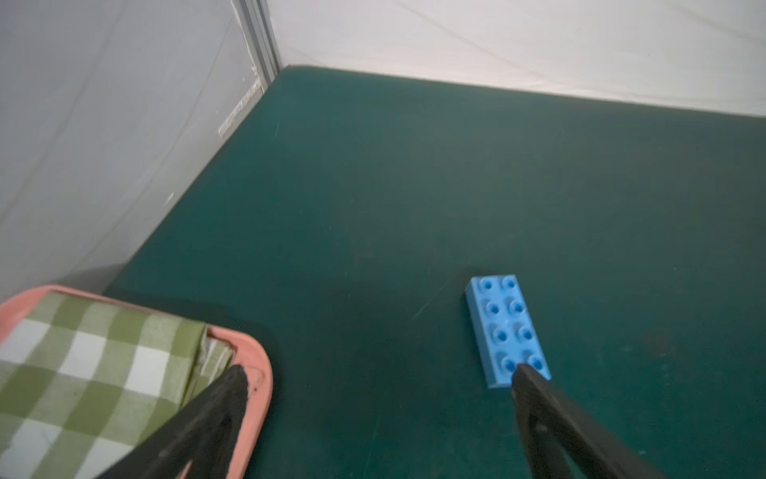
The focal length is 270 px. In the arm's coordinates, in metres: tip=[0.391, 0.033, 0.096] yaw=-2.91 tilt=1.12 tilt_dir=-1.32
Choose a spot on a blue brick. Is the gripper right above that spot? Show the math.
Blue brick: pixel (506, 336)
Going straight down, the gripper lands at: (384, 414)
Error right in the image: about 0.079 m
Error up in the image: about 0.037 m
Image right, in the arm's axes = (cos(yaw), sin(yaw)) = (cos(-2.91), sin(-2.91)) = (-0.973, -0.230)
Image up, in the arm's axes = (-sin(yaw), cos(yaw)) = (0.230, -0.973)
Move = error right * image right + error up * image up = 0.079 * (-0.973, -0.230) + 0.037 * (0.230, -0.973) = (-0.068, -0.054) m
New position = tip + move = (0.391, 0.033) + (-0.068, -0.054) = (0.323, -0.021) m
Length of the move = sqrt((-0.068)^2 + (-0.054)^2) = 0.087 m
Lined up (within 0.02 m)? 0.087 >= 0.02, so no
